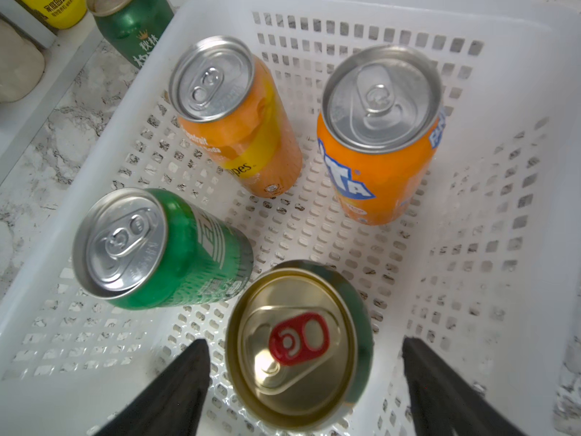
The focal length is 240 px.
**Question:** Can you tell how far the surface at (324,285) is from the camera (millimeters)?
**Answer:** ~99 millimeters.

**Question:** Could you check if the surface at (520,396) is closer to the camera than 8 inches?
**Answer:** Yes.

